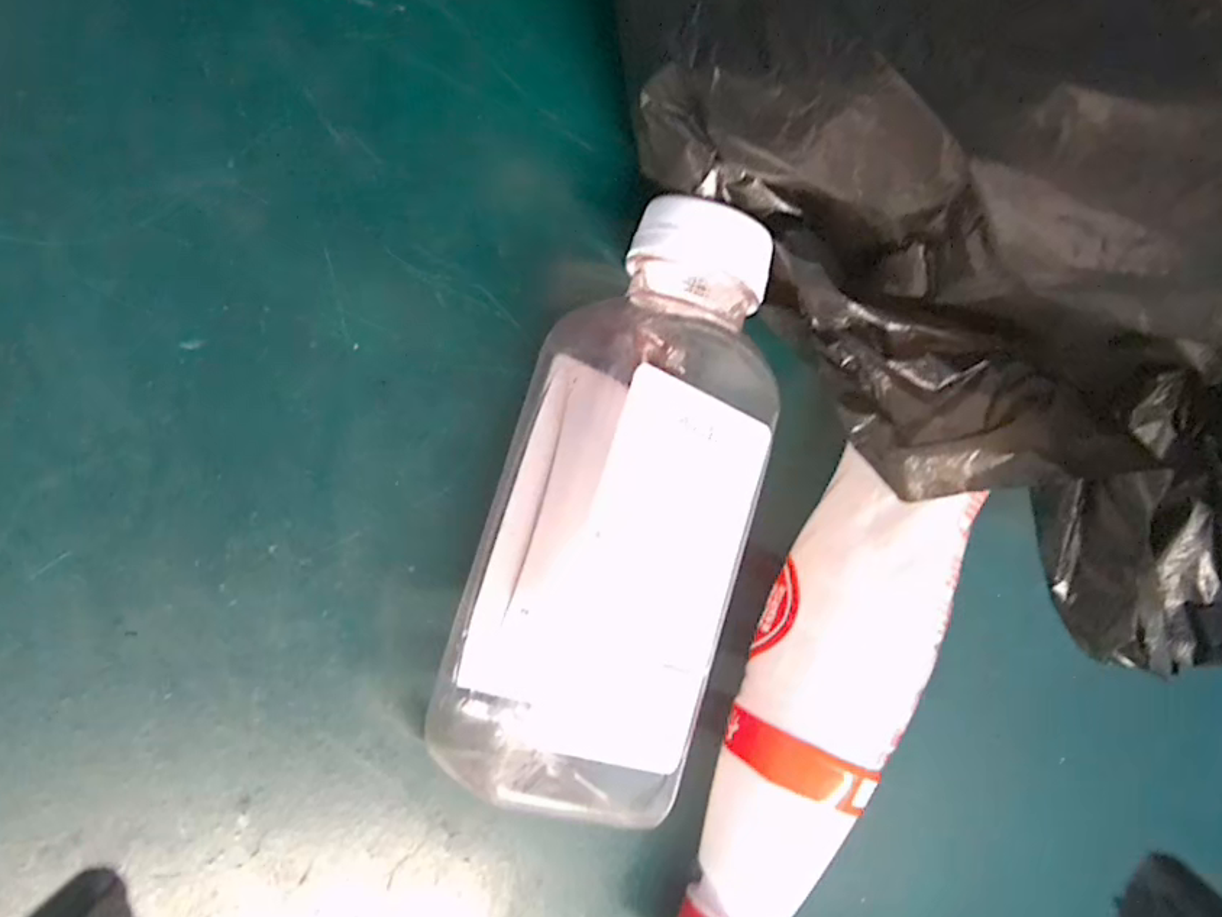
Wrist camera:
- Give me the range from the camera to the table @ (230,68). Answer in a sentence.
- The camera is 22.9cm from the table.
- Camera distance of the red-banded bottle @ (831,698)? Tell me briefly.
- 29.4cm.
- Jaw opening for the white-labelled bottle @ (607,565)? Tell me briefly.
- Probably around 7.0cm.
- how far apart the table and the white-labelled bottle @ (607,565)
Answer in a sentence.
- They're about 14.5cm apart.
